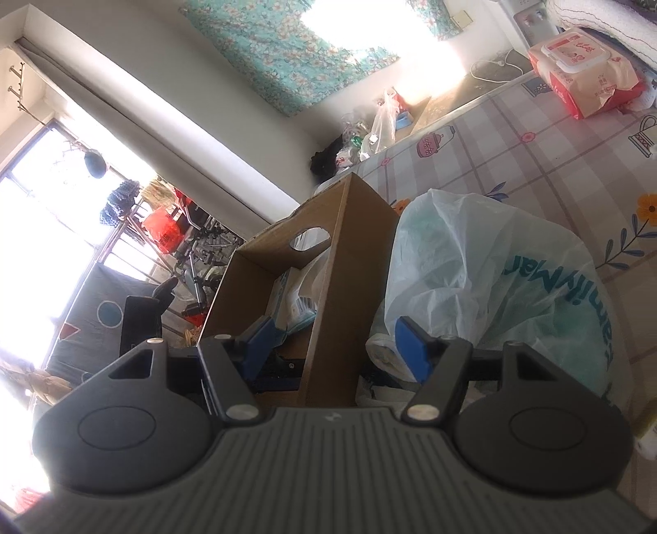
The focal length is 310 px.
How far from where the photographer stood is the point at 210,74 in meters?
1.56

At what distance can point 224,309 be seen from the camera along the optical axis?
0.46 metres

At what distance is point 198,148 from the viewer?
156.7 centimetres

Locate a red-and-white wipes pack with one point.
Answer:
[582, 78]

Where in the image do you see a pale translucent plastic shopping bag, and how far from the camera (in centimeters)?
(492,267), 16.5 centimeters

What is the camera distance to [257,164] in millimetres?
1662

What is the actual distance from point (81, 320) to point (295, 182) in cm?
203.1

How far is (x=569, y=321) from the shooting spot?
0.414ft

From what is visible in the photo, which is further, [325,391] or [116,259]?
[116,259]

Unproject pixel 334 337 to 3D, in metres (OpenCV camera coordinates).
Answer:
(0.001, 0.070, 0.239)

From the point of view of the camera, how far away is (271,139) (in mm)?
1774

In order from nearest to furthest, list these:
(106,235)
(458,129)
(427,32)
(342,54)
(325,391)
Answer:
(325,391)
(458,129)
(427,32)
(342,54)
(106,235)

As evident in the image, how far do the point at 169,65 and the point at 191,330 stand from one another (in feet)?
6.79

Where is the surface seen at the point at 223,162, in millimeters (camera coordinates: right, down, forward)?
(-631, -517, 1633)

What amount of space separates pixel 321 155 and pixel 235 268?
1.50 metres

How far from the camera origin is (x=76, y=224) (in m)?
2.06

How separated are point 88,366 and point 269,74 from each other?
2.50 meters

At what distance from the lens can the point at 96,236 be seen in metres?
2.20

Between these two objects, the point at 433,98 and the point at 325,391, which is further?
the point at 433,98
